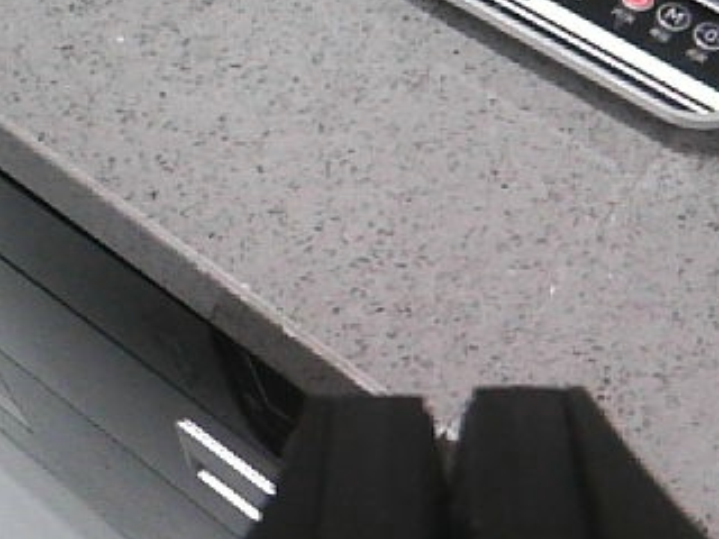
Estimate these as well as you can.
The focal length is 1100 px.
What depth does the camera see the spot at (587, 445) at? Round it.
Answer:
10 cm
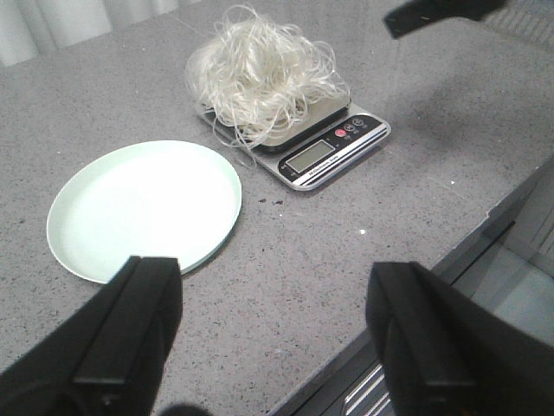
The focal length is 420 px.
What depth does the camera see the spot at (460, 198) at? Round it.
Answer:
43 cm
